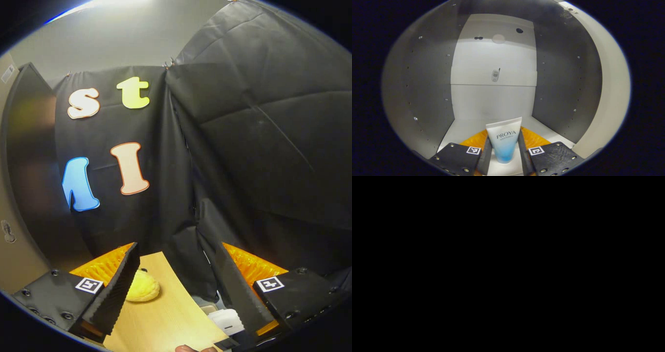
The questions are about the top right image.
pixel (464, 86) z distance from camera:
332 mm
farther item, pixel (517, 112) vs the cabinet floor at (461, 131):
pixel (517, 112)
the open cabinet at (492, 98) camera range:
382 mm
pixel (529, 89) z-depth:
449 mm
pixel (436, 64)-to-pixel (564, 106) depth gap:
87 mm
